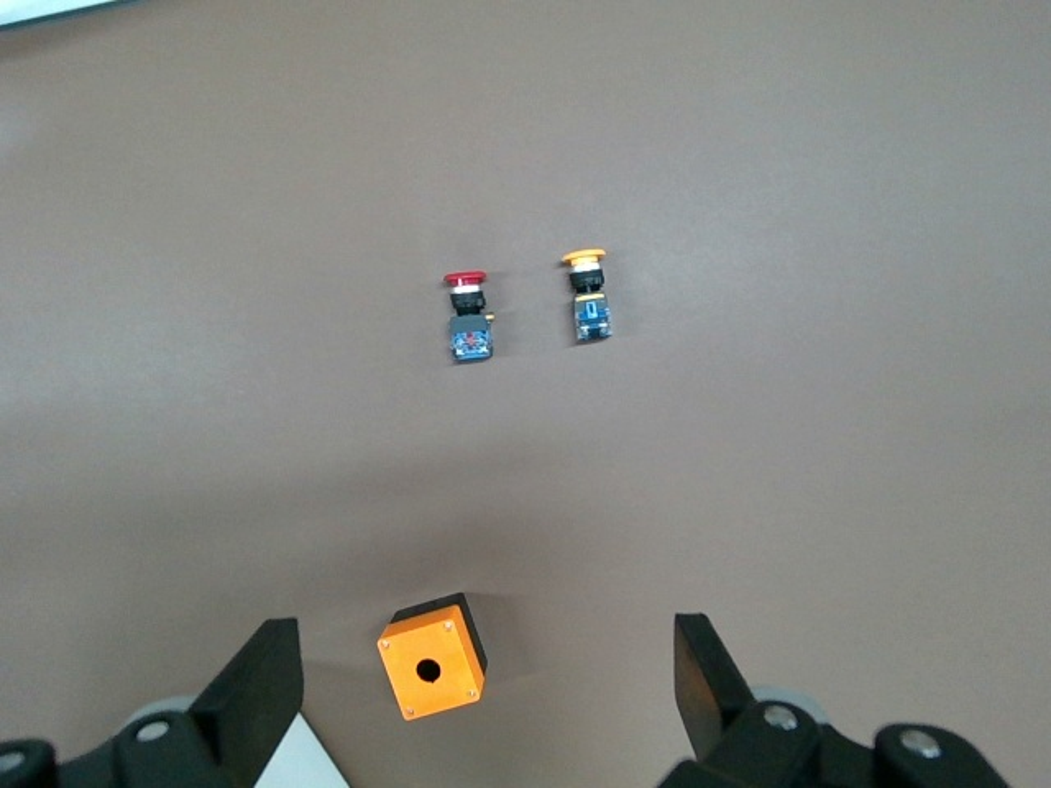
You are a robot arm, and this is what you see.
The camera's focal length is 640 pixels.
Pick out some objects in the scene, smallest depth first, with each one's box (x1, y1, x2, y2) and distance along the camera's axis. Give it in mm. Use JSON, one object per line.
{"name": "blue toy with yellow top", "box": [562, 248, 611, 341], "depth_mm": 550}
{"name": "orange box", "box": [378, 593, 488, 721], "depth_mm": 554}
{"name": "blue toy with red top", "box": [443, 271, 494, 363], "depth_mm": 565}

